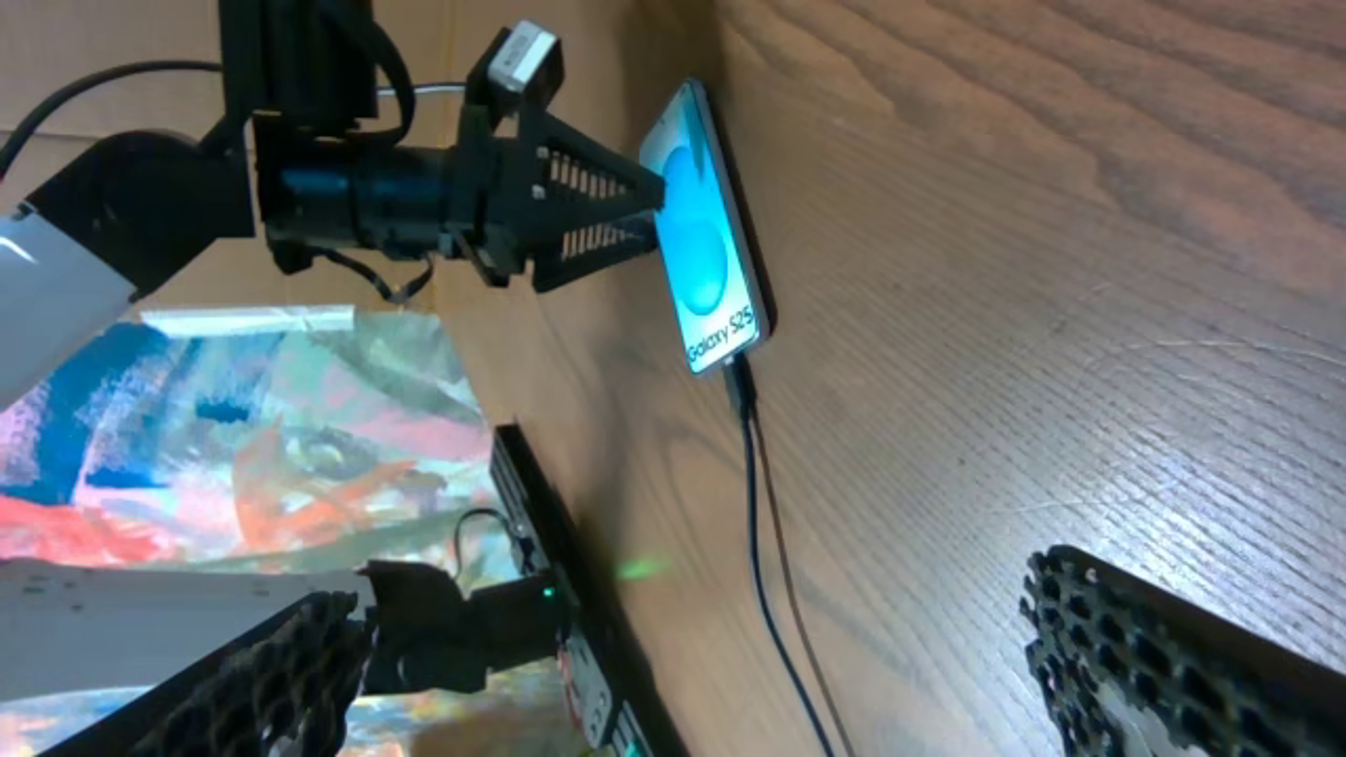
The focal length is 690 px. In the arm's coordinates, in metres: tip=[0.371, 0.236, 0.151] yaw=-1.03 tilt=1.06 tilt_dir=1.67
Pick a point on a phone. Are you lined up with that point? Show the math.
Phone: pixel (699, 221)
Where the gripper would land if lowered vertically: (1181, 497)
Error right in the image ≈ -0.211 m
Error up in the image ≈ 0.101 m
Image right, in the arm's axes = (cos(yaw), sin(yaw)) = (cos(-1.03), sin(-1.03)) = (0.515, -0.857)
Image up, in the arm's axes = (-sin(yaw), cos(yaw)) = (0.857, 0.515)
Move = error right · image right + error up · image up = -0.211 · (0.515, -0.857) + 0.101 · (0.857, 0.515) = (-0.022, 0.233) m
Goal = tip + move = (0.371, 0.236) + (-0.022, 0.233) = (0.349, 0.469) m
Distance to move = √((-0.022)² + 0.233²) = 0.234 m
Lined up (within 0.02 m)? 0.234 ≥ 0.02, so no
